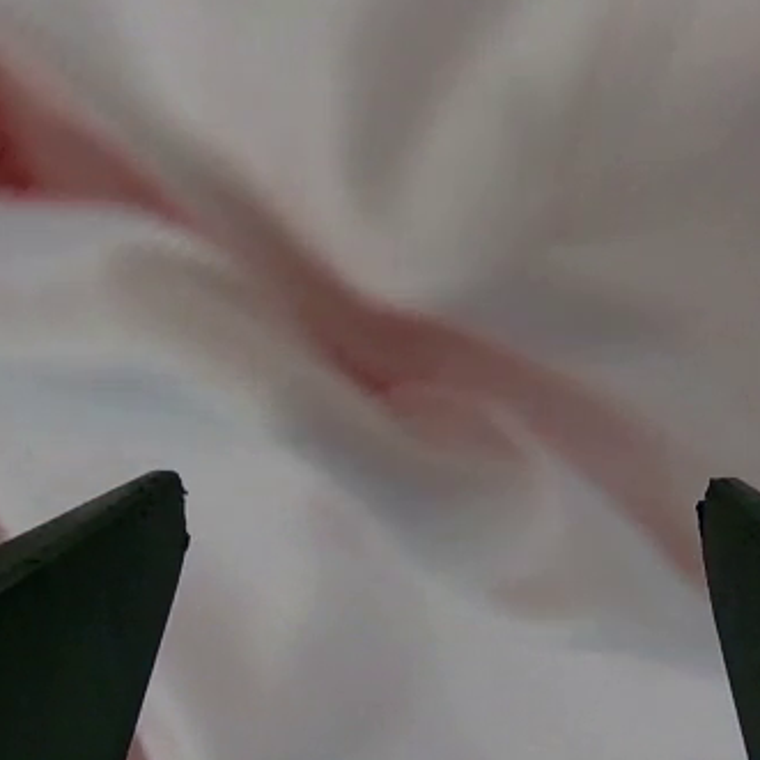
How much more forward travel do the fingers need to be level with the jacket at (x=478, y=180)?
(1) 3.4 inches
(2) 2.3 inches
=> 1
